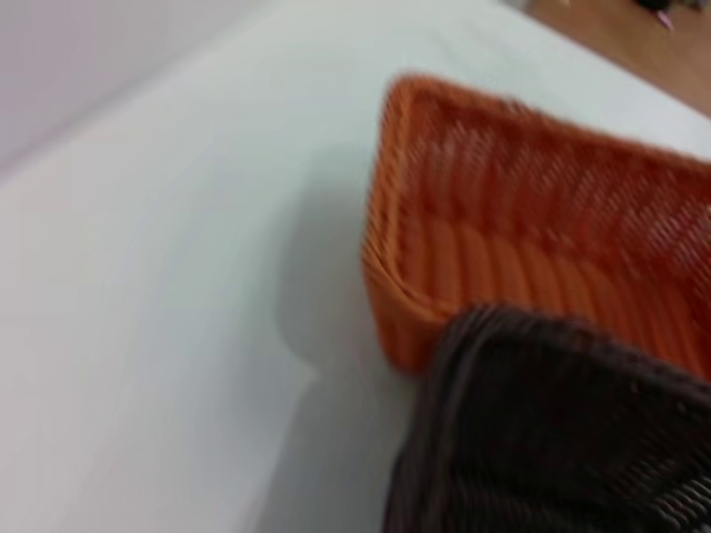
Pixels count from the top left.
Please tell me the depth of point <584, 479> as seen from the camera. In centimeters, please.
36.9 centimeters
What's the distance between point <257, 202> and point <593, 224>? In centimeters, please.
24.7 centimeters
What's the depth to point <593, 224>? In centimeters, please.
50.2 centimeters
Let me know the depth of point <21, 103>. In centimeters, please.
43.1 centimeters
distance from point <584, 479> to point <261, 42>? In centimeters, please.
41.9 centimeters
Does point <566, 202> appear closer to the camera than point <261, 42> in this picture?
yes
is point <257, 202> closer than 75 centimeters to the camera
yes
